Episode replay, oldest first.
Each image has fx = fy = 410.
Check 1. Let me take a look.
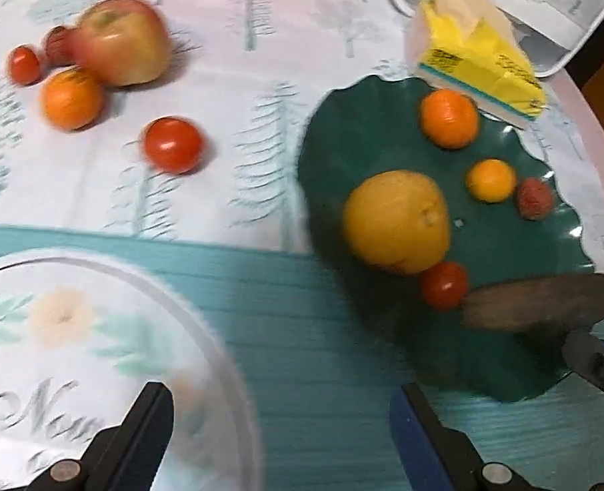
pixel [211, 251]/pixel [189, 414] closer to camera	pixel [189, 414]
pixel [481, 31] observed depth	12.2 inches
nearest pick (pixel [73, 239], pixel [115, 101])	pixel [73, 239]
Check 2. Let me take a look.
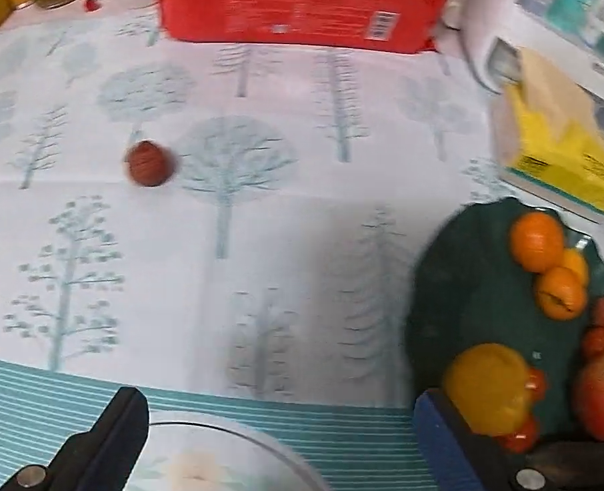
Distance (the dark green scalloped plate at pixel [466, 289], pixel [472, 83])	10.5 inches
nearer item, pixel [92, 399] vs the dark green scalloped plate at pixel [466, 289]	pixel [92, 399]
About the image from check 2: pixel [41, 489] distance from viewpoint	2.3 inches
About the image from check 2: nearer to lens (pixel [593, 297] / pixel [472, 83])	pixel [593, 297]
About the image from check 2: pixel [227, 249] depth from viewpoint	10.5 inches
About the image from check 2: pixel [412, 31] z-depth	14.9 inches
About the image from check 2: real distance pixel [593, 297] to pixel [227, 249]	11.9 inches
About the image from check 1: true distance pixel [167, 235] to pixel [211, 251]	1.0 inches
